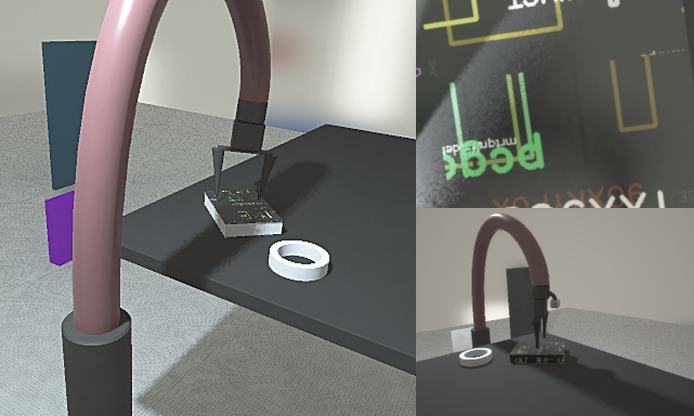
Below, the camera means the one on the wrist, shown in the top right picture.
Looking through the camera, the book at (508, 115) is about 14.4 centimeters away.
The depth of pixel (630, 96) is 14.6 centimeters.
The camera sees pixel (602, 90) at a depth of 14.5 centimeters.
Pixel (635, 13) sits 14.3 centimeters from the camera.
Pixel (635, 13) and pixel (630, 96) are 2.5 centimeters apart.
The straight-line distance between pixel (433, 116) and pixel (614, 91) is 5.7 centimeters.
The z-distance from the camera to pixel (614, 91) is 14.5 centimeters.
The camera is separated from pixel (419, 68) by 14.0 centimeters.
